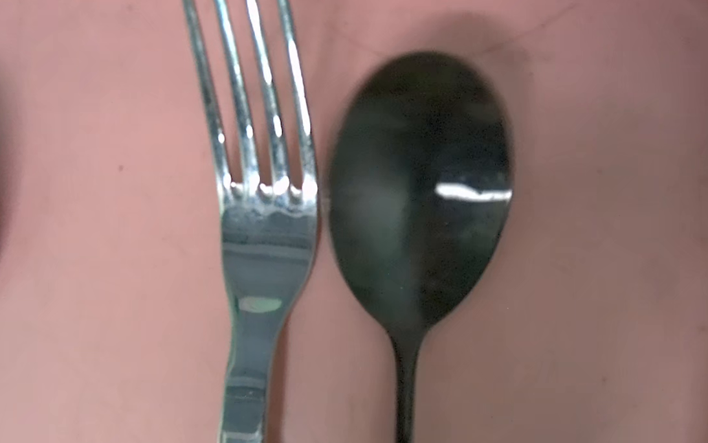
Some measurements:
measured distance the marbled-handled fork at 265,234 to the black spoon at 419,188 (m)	0.03
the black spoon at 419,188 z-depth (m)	0.09
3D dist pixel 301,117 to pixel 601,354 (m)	0.08
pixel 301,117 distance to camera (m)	0.10
